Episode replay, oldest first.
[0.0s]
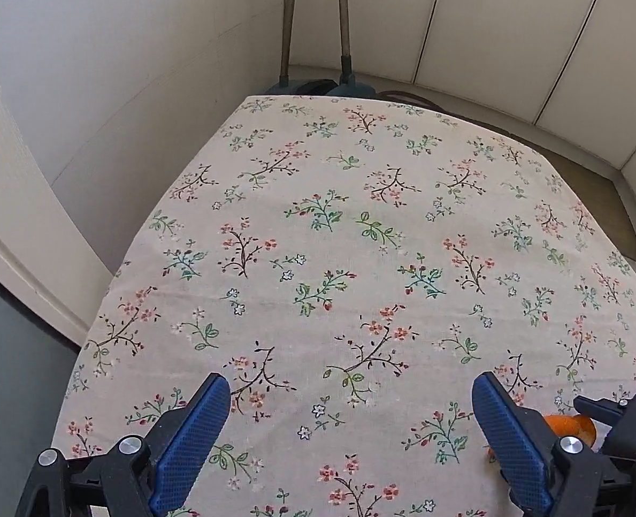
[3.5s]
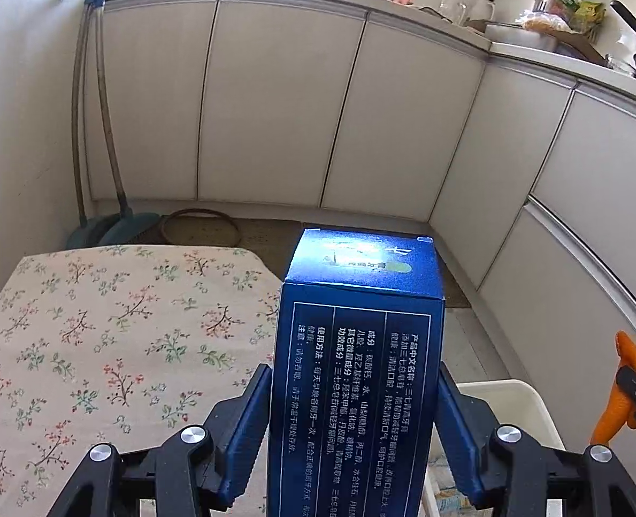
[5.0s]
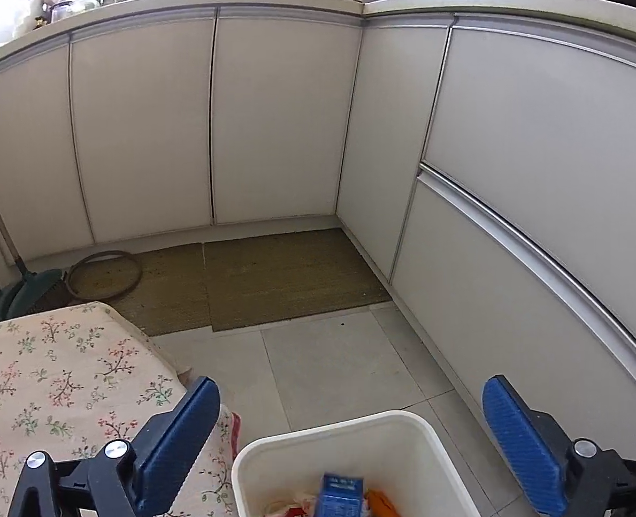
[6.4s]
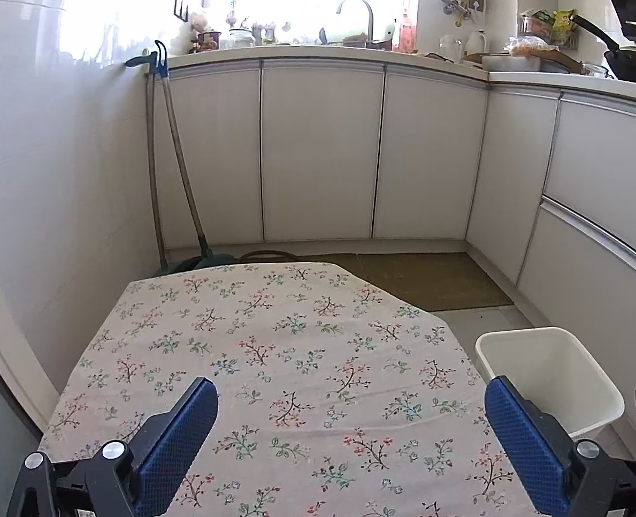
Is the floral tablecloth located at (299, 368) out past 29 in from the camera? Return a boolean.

false

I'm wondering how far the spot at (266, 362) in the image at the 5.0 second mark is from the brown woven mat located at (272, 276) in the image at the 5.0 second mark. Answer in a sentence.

Measured in 3D, the distance from the brown woven mat located at (272, 276) in the image at the 5.0 second mark to the spot at (266, 362) in the image at the 5.0 second mark is 12.1 in.

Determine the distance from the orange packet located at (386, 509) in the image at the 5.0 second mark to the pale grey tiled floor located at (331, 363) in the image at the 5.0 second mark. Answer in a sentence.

The orange packet located at (386, 509) in the image at the 5.0 second mark and the pale grey tiled floor located at (331, 363) in the image at the 5.0 second mark are 14.7 in apart.

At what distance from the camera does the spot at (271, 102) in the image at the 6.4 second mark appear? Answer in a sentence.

The range from the camera to the spot at (271, 102) in the image at the 6.4 second mark is 39.6 in.

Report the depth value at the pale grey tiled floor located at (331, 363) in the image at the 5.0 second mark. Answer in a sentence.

The z-distance from the camera to the pale grey tiled floor located at (331, 363) in the image at the 5.0 second mark is 28.6 in.

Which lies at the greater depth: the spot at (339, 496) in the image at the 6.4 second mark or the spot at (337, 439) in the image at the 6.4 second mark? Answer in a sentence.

Between the spot at (339, 496) in the image at the 6.4 second mark and the spot at (337, 439) in the image at the 6.4 second mark, the one lying at greater depth is the spot at (337, 439) in the image at the 6.4 second mark.

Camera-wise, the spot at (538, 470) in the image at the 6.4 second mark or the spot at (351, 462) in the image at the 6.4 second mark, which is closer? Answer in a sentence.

Measured from the camera, the closer of the spot at (538, 470) in the image at the 6.4 second mark and the spot at (351, 462) in the image at the 6.4 second mark is the spot at (538, 470) in the image at the 6.4 second mark.

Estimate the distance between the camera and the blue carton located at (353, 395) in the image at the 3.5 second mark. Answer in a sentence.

The depth at the blue carton located at (353, 395) in the image at the 3.5 second mark is 3.9 in.

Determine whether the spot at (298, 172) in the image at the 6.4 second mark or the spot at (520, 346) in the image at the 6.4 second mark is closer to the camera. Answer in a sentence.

Between the spot at (520, 346) in the image at the 6.4 second mark and the spot at (298, 172) in the image at the 6.4 second mark, the nearer to the camera turns out to be the spot at (520, 346) in the image at the 6.4 second mark.

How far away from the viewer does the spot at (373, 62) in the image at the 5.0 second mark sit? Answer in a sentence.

The range from the camera to the spot at (373, 62) in the image at the 5.0 second mark is 30.3 in.

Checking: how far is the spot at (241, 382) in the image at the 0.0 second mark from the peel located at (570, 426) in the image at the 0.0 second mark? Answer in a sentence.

The actual distance between the spot at (241, 382) in the image at the 0.0 second mark and the peel located at (570, 426) in the image at the 0.0 second mark is close to 10.2 in.

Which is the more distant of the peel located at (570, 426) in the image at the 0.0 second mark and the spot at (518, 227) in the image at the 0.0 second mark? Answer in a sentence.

Comparing the peel located at (570, 426) in the image at the 0.0 second mark with the spot at (518, 227) in the image at the 0.0 second mark, the object at greater depth is the spot at (518, 227) in the image at the 0.0 second mark.

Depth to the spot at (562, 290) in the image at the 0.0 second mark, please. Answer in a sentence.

The spot at (562, 290) in the image at the 0.0 second mark sits 10.7 in from the camera.

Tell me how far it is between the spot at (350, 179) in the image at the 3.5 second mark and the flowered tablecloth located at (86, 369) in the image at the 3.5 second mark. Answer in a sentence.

The distance separating the spot at (350, 179) in the image at the 3.5 second mark and the flowered tablecloth located at (86, 369) in the image at the 3.5 second mark is roughly 36.4 in.

